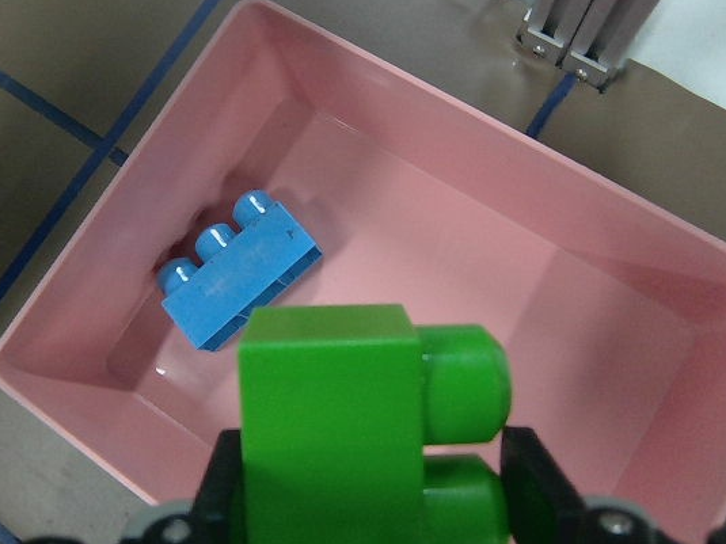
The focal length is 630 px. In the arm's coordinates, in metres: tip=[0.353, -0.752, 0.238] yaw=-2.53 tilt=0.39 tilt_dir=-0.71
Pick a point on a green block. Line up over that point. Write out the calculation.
Green block: at (348, 388)
Spot straight below the gripper: (376, 463)
Error right in the image: about -0.004 m
Error up in the image: about 0.017 m
Image right, in the arm's axes = (cos(yaw), sin(yaw)) = (cos(-2.53), sin(-2.53)) = (-0.819, -0.574)
Image up, in the arm's axes = (-sin(yaw), cos(yaw)) = (0.574, -0.819)
Move = error right * image right + error up * image up = -0.004 * (-0.819, -0.574) + 0.017 * (0.574, -0.819) = (0.013, -0.012) m
Goal = tip + move = (0.353, -0.752) + (0.013, -0.012) = (0.366, -0.764) m
Length of the move = sqrt(0.013^2 + (-0.012)^2) = 0.018 m
Lined up to begin with (within 0.02 m)? 0.018 < 0.02, so yes
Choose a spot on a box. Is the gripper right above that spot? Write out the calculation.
Box: at (438, 212)
Spot straight below the gripper: (376, 463)
Error right in the image: about 0.036 m
Error up in the image: about 0.136 m
Image right, in the arm's axes = (cos(yaw), sin(yaw)) = (cos(-2.53), sin(-2.53)) = (-0.819, -0.574)
Image up, in the arm's axes = (-sin(yaw), cos(yaw)) = (0.574, -0.819)
Move = error right * image right + error up * image up = 0.036 * (-0.819, -0.574) + 0.136 * (0.574, -0.819) = (0.049, -0.132) m
Goal = tip + move = (0.353, -0.752) + (0.049, -0.132) = (0.402, -0.884) m
Length of the move = sqrt(0.049^2 + (-0.132)^2) = 0.141 m
Lined up (within 0.02 m)? 0.141 >= 0.02, so no
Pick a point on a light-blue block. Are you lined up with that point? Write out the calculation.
Light-blue block: at (249, 266)
Spot straight below the gripper: (376, 463)
Error right in the image: about -0.080 m
Error up in the image: about 0.098 m
Image right, in the arm's axes = (cos(yaw), sin(yaw)) = (cos(-2.53), sin(-2.53)) = (-0.819, -0.574)
Image up, in the arm's axes = (-sin(yaw), cos(yaw)) = (0.574, -0.819)
Move = error right * image right + error up * image up = -0.080 * (-0.819, -0.574) + 0.098 * (0.574, -0.819) = (0.122, -0.034) m
Goal = tip + move = (0.353, -0.752) + (0.122, -0.034) = (0.475, -0.786) m
Length of the move = sqrt(0.122^2 + (-0.034)^2) = 0.127 m
Lined up (within 0.02 m)? 0.127 >= 0.02, so no
